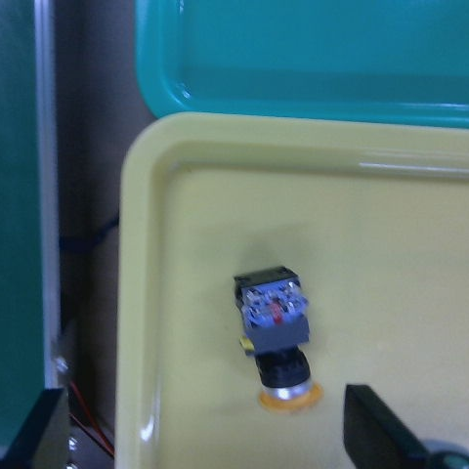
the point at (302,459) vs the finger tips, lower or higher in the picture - Lower.
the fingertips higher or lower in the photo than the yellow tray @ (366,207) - Lower.
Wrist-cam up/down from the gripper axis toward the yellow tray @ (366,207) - Up.
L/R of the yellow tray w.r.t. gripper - Right.
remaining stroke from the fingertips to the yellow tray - 11.7cm.
